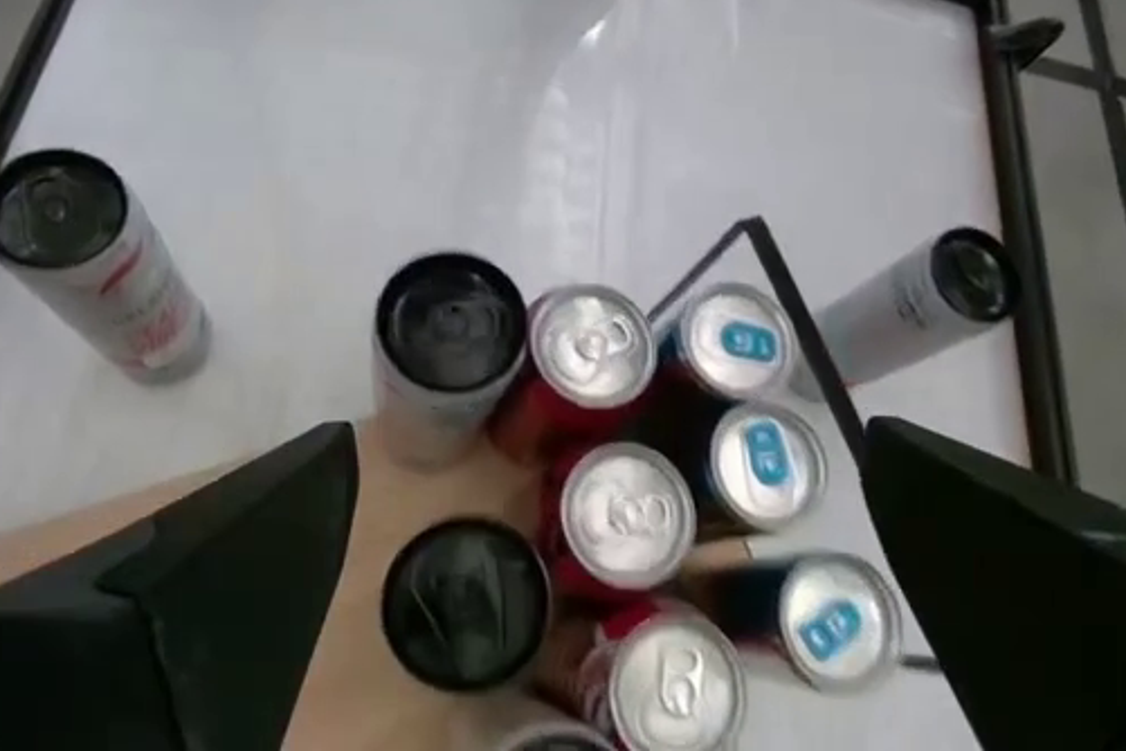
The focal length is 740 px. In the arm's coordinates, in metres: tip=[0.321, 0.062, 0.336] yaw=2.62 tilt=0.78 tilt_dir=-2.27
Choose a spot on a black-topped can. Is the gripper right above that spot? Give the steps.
Black-topped can: pixel (464, 590)
Spot straight below the gripper: (496, 569)
Gap right in the image ≈ -0.011 m
Gap up in the image ≈ -0.007 m
Image right, in the arm's axes = (cos(yaw), sin(yaw)) = (cos(2.62), sin(2.62)) = (-0.867, 0.498)
Image up, in the arm's axes = (-sin(yaw), cos(yaw)) = (-0.498, -0.867)
Move = gap right × image right + gap up × image up = -0.011 × (-0.867, 0.498) + (-0.007) × (-0.498, -0.867) = (0.013, 0.001) m
Goal = tip + move = (0.321, 0.062) + (0.013, 0.001) = (0.334, 0.063) m
Distance to move = √(0.013² + 0.001²) = 0.013 m
Lined up (within 0.02 m)? 0.013 < 0.02, so yes
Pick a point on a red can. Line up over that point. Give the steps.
Red can: pixel (619, 511)
Spot straight below the gripper: (496, 569)
Gap right in the image ≈ 0.050 m
Gap up in the image ≈ 0.025 m
Image right, in the arm's axes = (cos(yaw), sin(yaw)) = (cos(2.62), sin(2.62)) = (-0.867, 0.498)
Image up, in the arm's axes = (-sin(yaw), cos(yaw)) = (-0.498, -0.867)
Move = gap right × image right + gap up × image up = 0.050 × (-0.867, 0.498) + 0.025 × (-0.498, -0.867) = (-0.056, 0.003) m
Goal = tip + move = (0.321, 0.062) + (-0.056, 0.003) = (0.265, 0.065) m
Distance to move = √((-0.056)² + 0.003²) = 0.056 m
Already lined up (within 0.02 m)? 0.056 ≥ 0.02, so no
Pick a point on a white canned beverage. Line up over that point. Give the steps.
White canned beverage: pixel (942, 293)
Spot straight below the gripper: (496, 569)
Gap right in the image ≈ 0.227 m
Gap up in the image ≈ 0.142 m
Image right, in the arm's axes = (cos(yaw), sin(yaw)) = (cos(2.62), sin(2.62)) = (-0.867, 0.498)
Image up, in the arm's axes = (-sin(yaw), cos(yaw)) = (-0.498, -0.867)
Move = gap right × image right + gap up × image up = 0.227 × (-0.867, 0.498) + 0.142 × (-0.498, -0.867) = (-0.268, -0.010) m
Goal = tip + move = (0.321, 0.062) + (-0.268, -0.010) = (0.053, 0.052) m
Distance to move = √((-0.268)² + (-0.010)²) = 0.268 m
Already lined up (within 0.02 m)? 0.268 ≥ 0.02, so no
